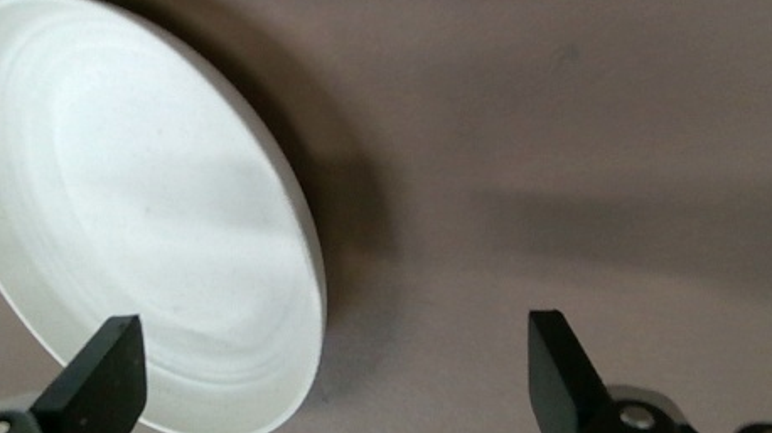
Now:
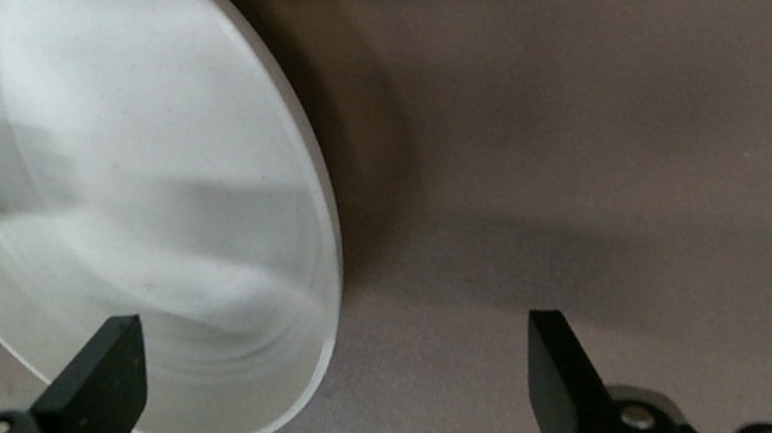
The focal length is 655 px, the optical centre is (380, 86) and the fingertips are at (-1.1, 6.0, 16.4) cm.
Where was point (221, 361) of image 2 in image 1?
[236, 370]
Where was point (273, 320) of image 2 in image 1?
[277, 333]
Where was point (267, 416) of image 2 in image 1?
[272, 413]
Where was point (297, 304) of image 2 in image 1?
[294, 318]
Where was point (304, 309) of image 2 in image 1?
[300, 322]
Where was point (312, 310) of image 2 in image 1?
[306, 322]
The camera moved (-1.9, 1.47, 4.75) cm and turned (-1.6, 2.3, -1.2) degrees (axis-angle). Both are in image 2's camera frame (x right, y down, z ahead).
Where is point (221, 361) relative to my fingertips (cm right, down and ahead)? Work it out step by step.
Match in image 1: (236, 370)
Lens distortion: small
With the camera's turn undone = (236, 370) rotated by (1.6, -2.3, 1.2) degrees = (204, 348)
Shift in x = 204 - 221 = -17 px
Pixels from centre = 204 - 380 = -176 px
Depth = (focal length × move right - pixels from centre × move ahead) / shift = (655 × (-1.9) - (-176) × 4.75) / (-17) = (-1244.5 - (-836)) / (-17) = -408.5 / (-17) = 24.0 cm
Right of the camera = (x - centre x) × depth / focal length = (221 - 380) × 24.0 / 655 = -5.8 cm
Down from the camera = (y - centre y) × depth / focal length = (361 - 86) × 24.0 / 655 = 10.1 cm
Offset = (right, down, depth) - fingertips = (-5.8, 10.1, 24.0) - (-1.1, 6.0, 16.4) = (-4.7, 4.1, 7.6) cm
If I closed now, would that point be between the fingertips? no
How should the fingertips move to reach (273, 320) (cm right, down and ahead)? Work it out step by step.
Match in image 1: (277, 333)
Lens distortion: small
With the camera's turn undone = (277, 333) rotated by (1.6, -2.3, 1.2) degrees = (246, 312)
Shift in x = 246 - 273 = -27 px
Pixels from centre = 246 - 380 = -134 px
Depth = (focal length × move right - pixels from centre × move ahead) / shift = (655 × (-1.9) - (-134) × 4.75) / (-27) = (-1244.5 - (-636.5)) / (-27) = -608 / (-27) = 22.5 cm
Right of the camera = (x - centre x) × depth / focal length = (273 - 380) × 22.5 / 655 = -3.7 cm
Down from the camera = (y - centre y) × depth / focal length = (320 - 86) × 22.5 / 655 = 8.0 cm
Offset = (right, down, depth) - fingertips = (-3.7, 8.0, 22.5) - (-1.1, 6.0, 16.4) = (-2.6, 2.0, 6.1) cm
If I closed now, would that point be between the fingertips? no
